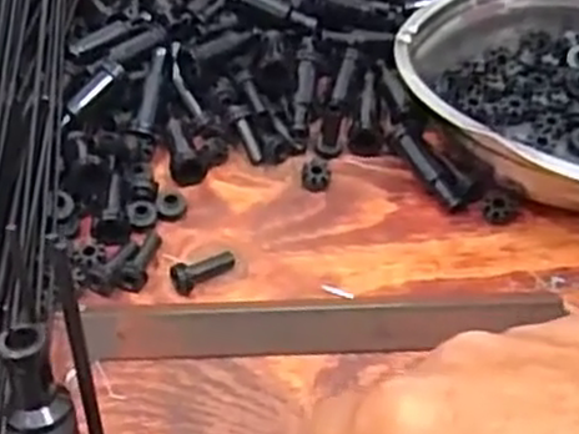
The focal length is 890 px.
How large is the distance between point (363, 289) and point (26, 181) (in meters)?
0.211

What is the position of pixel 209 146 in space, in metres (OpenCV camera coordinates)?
(-0.053, -0.046, 0.577)

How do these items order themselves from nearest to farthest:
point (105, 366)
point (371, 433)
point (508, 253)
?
1. point (371, 433)
2. point (105, 366)
3. point (508, 253)

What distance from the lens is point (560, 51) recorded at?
62.7 cm

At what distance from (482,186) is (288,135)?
0.128m

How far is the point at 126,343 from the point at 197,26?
0.801ft

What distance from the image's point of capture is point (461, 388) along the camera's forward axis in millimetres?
203

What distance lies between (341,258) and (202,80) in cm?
15.4

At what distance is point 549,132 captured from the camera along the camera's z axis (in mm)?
597

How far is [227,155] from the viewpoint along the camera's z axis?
0.586 metres

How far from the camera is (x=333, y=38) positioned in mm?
625

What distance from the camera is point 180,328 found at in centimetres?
49.8

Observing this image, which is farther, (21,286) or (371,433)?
(21,286)

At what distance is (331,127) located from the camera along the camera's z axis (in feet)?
1.946

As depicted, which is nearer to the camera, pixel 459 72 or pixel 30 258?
pixel 30 258

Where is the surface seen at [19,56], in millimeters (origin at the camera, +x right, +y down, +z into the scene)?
(-179, -106, 577)

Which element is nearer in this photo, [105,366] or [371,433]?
[371,433]

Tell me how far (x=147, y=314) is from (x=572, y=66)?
0.337m

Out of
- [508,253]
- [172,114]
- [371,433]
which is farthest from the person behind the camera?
[172,114]

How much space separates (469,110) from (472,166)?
0.052 m

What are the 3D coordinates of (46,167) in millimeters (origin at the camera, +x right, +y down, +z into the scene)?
(-148, -30, 532)

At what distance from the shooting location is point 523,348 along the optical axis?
0.706 ft

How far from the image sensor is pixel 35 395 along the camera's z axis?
0.227 meters
